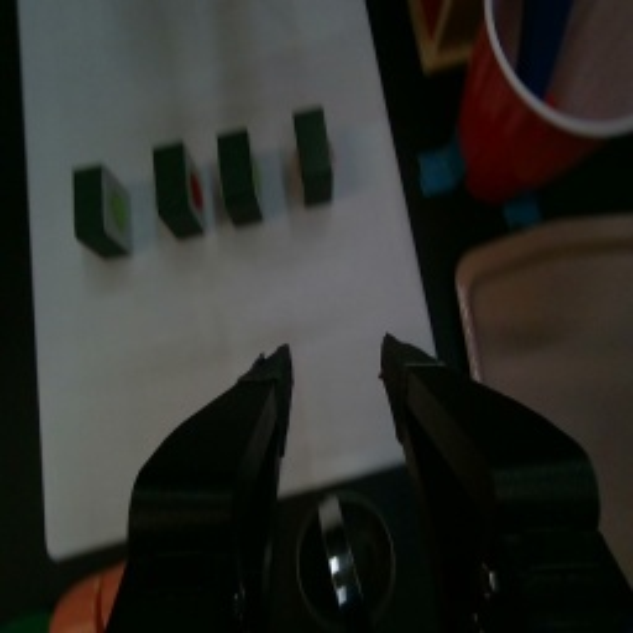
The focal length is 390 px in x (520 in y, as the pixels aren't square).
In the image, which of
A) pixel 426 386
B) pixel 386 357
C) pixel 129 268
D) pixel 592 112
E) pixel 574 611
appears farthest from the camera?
pixel 129 268

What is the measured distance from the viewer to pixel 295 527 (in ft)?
0.81

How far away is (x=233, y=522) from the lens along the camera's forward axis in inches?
2.86

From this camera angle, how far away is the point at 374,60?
29.7cm

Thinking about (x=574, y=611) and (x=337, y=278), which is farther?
(x=337, y=278)

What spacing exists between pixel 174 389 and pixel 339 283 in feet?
0.41

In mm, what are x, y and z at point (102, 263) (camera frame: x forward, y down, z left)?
(276, -29, 155)

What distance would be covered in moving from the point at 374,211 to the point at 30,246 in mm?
251

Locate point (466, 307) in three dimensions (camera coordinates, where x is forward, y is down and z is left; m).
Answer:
(0.261, -0.005, -0.100)

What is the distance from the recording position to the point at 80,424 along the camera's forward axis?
26.0 centimetres

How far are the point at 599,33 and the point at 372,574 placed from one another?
28.1 centimetres

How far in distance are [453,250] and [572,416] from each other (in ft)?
0.38

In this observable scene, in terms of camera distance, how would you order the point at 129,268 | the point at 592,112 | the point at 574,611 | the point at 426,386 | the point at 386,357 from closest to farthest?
the point at 574,611
the point at 426,386
the point at 386,357
the point at 592,112
the point at 129,268

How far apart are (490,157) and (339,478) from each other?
178mm

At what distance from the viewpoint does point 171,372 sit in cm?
26.4

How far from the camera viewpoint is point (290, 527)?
0.25 metres

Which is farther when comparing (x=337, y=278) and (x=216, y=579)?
(x=337, y=278)

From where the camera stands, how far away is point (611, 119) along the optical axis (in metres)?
0.21

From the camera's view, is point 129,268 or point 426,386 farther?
point 129,268

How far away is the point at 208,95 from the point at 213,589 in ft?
0.94

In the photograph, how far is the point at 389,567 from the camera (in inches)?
8.60

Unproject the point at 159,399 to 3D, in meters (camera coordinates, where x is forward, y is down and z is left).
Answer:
(0.261, 0.042, 0.108)

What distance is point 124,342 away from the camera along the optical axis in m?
0.27
